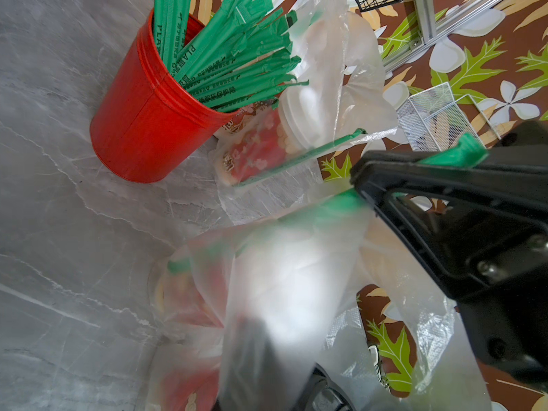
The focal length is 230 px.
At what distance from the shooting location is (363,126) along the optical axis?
32.1 centimetres

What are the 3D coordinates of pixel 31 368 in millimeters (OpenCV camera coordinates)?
(-192, 121, 164)

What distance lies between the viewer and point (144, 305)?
9.54 inches

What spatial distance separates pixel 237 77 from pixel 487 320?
25.2 centimetres

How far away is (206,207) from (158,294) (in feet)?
0.451

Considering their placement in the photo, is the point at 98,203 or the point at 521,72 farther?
the point at 521,72

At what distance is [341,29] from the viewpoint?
24.9cm

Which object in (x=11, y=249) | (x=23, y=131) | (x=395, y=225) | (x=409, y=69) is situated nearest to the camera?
(x=395, y=225)

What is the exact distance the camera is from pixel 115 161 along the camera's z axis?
0.801 feet

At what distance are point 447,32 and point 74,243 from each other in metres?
0.938

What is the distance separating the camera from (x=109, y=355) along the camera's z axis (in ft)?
0.673

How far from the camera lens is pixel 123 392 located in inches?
8.13

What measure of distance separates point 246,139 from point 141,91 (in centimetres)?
17.3

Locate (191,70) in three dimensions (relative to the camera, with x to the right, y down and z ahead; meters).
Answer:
(-0.084, -0.128, 0.224)

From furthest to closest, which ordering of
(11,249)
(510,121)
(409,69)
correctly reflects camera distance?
(409,69)
(510,121)
(11,249)

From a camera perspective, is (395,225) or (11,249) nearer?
(395,225)

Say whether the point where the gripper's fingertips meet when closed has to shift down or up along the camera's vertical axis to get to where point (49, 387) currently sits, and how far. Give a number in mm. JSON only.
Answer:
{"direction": "down", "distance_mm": 88}

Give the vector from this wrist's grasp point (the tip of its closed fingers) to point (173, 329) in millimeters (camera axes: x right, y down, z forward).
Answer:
(-107, 85, 161)

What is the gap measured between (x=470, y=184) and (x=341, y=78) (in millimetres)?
206

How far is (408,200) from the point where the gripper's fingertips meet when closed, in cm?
9.6

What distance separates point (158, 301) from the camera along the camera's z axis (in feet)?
0.837

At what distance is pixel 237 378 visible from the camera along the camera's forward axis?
6.5cm

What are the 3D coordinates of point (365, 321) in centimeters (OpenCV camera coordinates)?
(27.1, 32.7, 72.9)

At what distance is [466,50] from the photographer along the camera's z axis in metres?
0.650

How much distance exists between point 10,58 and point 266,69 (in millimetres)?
262

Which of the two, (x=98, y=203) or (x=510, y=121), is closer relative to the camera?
(x=98, y=203)

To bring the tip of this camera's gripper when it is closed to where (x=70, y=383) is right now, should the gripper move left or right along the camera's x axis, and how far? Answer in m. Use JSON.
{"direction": "left", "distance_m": 0.163}
